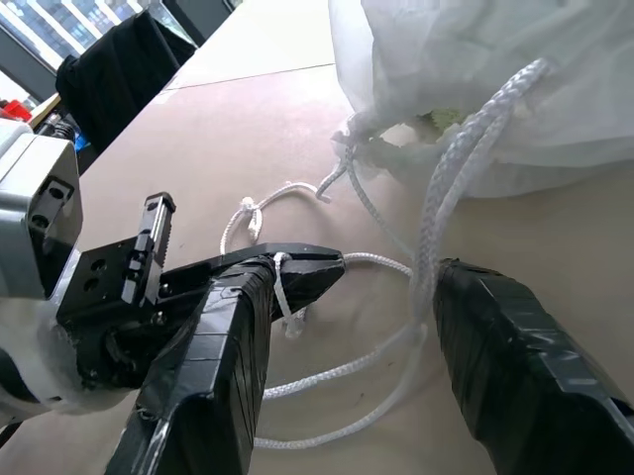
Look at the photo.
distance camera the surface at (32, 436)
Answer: 8.3 inches
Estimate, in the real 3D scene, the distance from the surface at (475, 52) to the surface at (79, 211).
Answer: 5.1 inches
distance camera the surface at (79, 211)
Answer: 5.2 inches
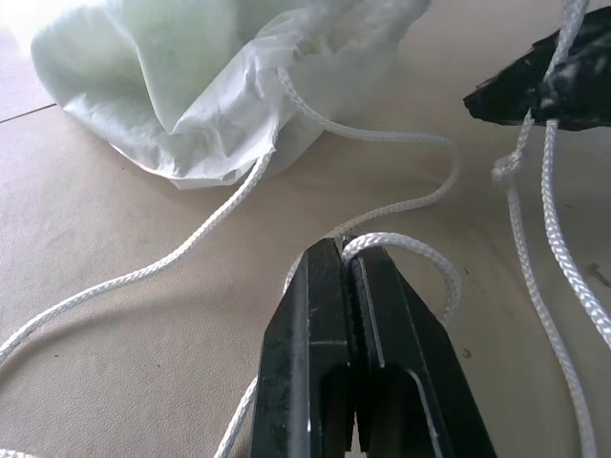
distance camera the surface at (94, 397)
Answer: 3.8 inches
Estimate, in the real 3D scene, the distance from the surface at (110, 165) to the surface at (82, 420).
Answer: 3.4 inches
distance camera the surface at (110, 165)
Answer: 5.4 inches
